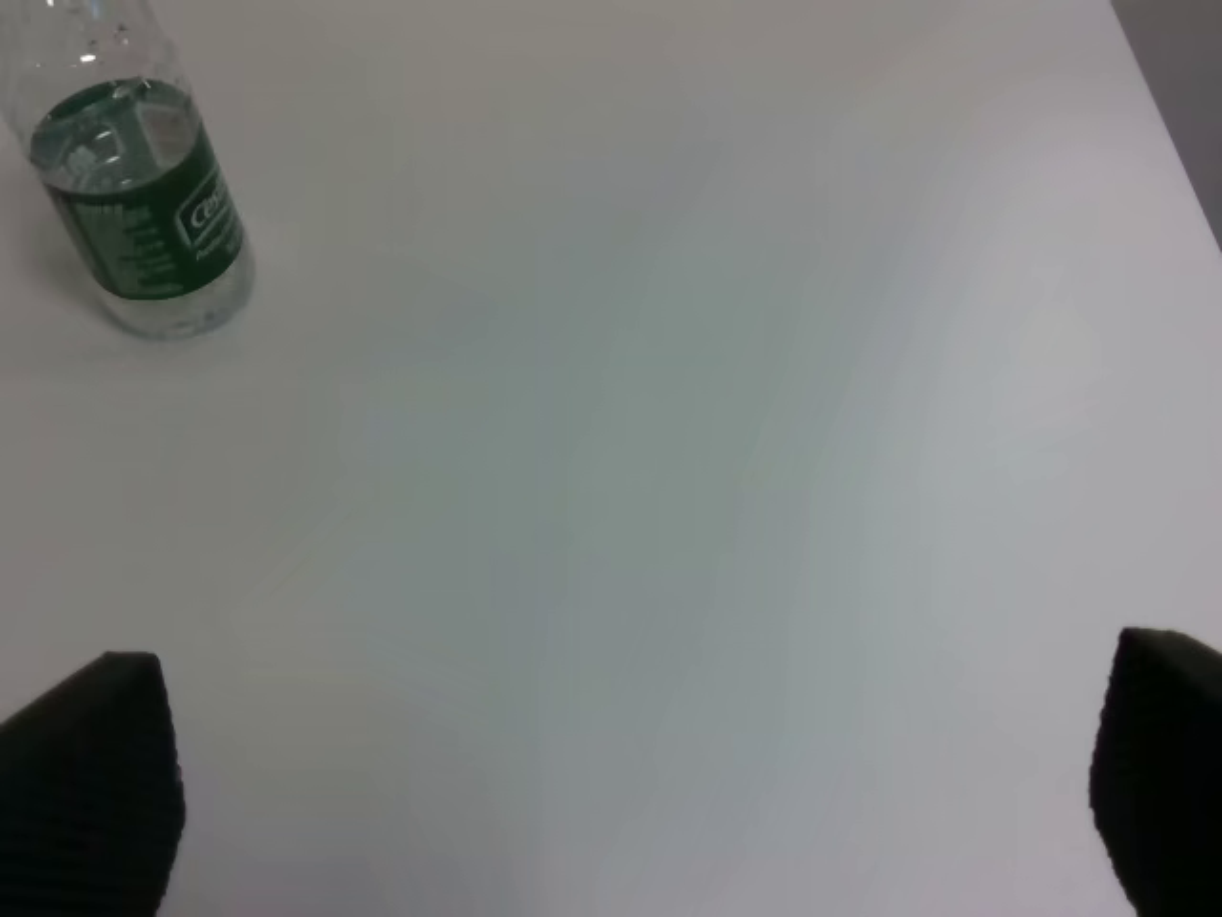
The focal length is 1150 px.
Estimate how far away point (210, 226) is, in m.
0.418
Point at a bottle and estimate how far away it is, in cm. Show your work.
Location: (96, 94)
Opposite edges: (47, 189), (203, 126)
Size in the image = sqrt((203 - 47)^2 + (189 - 126)^2) = 168 px
True size: about 5.4 cm
Depth = focal length * true size / size in the image = 1150 * 5.4 / 168 = 37.0 cm
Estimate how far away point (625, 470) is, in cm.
41.0
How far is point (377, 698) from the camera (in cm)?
35.8
